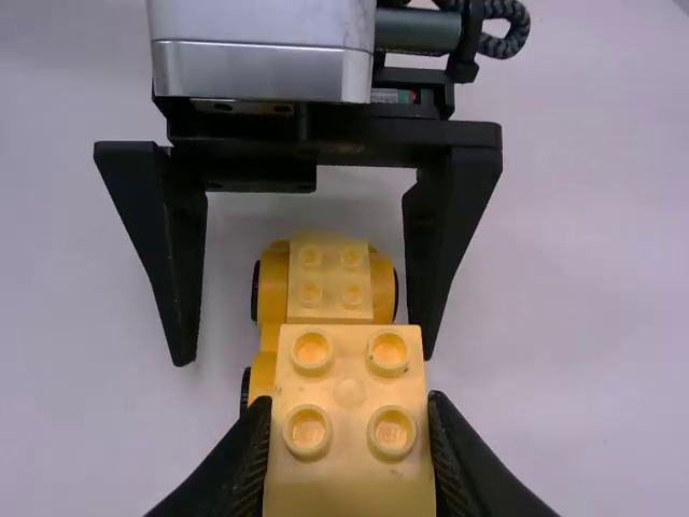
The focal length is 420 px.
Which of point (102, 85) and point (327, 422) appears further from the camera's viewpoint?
point (102, 85)

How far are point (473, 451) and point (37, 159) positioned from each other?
0.257 metres

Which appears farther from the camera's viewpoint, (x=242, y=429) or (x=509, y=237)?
(x=509, y=237)

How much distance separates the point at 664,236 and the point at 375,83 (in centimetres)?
22.2

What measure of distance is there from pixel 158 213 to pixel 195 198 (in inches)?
1.02

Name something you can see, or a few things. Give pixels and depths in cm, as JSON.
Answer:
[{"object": "tiny green-and-red marking", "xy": [405, 95], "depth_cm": 14.3}]

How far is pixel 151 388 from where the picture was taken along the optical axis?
0.168 m

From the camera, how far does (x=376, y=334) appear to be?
0.307ft

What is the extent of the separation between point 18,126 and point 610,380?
33.9 centimetres

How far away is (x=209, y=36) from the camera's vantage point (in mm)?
87

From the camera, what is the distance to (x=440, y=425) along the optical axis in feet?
0.260

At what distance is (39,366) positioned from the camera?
0.167m

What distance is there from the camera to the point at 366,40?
0.083m

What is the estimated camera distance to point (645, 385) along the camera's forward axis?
0.199 m

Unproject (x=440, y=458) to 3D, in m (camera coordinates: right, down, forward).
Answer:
(0.018, 0.037, 0.080)

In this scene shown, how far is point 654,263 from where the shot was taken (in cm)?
24.3

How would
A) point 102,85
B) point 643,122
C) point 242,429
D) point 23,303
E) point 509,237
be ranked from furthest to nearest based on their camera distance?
point 643,122, point 102,85, point 509,237, point 23,303, point 242,429

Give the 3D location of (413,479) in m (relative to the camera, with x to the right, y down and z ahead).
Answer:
(0.013, 0.041, 0.080)
